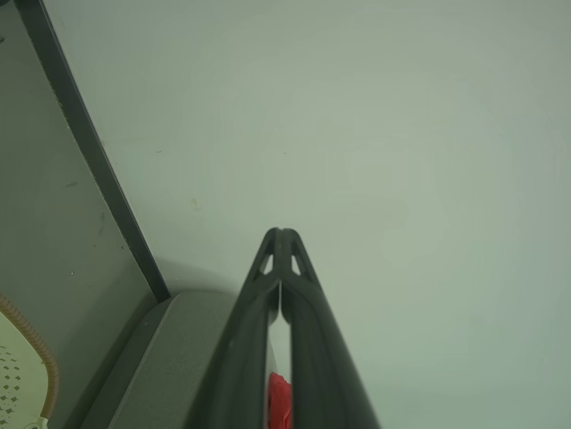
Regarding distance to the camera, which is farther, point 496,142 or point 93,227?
point 93,227

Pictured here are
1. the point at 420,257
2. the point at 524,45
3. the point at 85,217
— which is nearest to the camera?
the point at 524,45

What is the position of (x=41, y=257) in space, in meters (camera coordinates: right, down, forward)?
(-0.449, 0.078, 0.502)

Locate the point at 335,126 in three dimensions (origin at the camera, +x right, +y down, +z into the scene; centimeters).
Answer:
(9.5, -16.6, 54.9)

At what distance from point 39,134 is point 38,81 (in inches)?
3.91

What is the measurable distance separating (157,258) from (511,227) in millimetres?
857

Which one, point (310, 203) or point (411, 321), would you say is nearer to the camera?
point (310, 203)

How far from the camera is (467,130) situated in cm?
53.2

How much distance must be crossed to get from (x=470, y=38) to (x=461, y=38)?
0.045ft

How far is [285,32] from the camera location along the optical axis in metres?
0.48

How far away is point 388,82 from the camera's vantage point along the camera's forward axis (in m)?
0.51

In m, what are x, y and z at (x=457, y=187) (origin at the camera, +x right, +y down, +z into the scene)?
(0.351, -0.054, 0.590)

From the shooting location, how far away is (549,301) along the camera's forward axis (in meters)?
0.70

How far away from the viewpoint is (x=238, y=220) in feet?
2.23

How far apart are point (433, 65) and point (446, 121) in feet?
0.33

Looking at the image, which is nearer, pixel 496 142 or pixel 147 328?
pixel 496 142

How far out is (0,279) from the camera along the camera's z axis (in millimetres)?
426

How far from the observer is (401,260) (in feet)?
2.29

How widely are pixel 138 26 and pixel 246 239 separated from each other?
46.9 cm

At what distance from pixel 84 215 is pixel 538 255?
1.02m

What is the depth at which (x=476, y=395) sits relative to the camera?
3.149 ft

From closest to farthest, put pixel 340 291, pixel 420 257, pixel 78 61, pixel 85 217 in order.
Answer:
pixel 78 61 < pixel 85 217 < pixel 420 257 < pixel 340 291

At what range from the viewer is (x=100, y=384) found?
2.010ft
